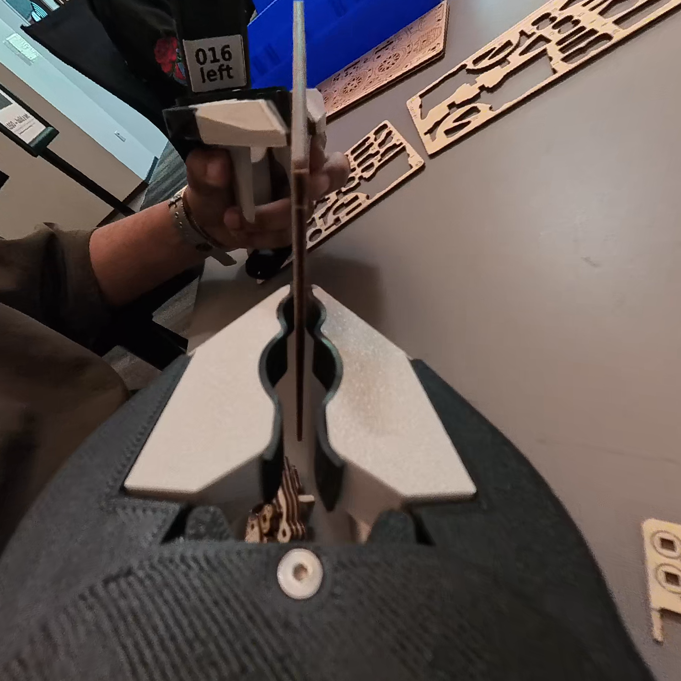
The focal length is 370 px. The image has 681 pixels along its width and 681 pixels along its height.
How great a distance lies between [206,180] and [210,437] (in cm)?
18.4

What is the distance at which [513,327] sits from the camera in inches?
7.35

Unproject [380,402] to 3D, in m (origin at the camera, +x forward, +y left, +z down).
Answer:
(0.084, -0.008, 0.013)

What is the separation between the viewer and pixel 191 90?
0.774 feet

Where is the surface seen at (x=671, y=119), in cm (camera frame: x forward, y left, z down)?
(19.2, -15.8, -10.8)

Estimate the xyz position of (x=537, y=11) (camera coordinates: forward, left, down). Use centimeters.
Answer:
(27.9, -14.4, -24.6)

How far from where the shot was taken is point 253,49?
406 millimetres

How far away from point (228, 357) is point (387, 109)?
13.44 inches

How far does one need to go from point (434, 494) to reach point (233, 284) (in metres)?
0.32

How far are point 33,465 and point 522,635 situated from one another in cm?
34.0

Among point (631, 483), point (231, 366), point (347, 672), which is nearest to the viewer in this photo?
point (347, 672)

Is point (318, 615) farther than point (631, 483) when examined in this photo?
No

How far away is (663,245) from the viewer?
0.17 metres

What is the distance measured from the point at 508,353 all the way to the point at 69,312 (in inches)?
15.82

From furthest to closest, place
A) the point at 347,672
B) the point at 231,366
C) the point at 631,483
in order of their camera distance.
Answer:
the point at 631,483 → the point at 231,366 → the point at 347,672

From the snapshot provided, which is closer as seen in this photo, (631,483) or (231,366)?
(231,366)

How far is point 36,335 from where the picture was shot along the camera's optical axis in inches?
11.74

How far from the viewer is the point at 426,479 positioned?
0.07 metres

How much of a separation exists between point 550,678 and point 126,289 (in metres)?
0.42

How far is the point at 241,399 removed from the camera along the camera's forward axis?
0.08 meters

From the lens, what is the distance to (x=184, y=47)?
21.4 cm

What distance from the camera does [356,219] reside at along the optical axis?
29.1 cm
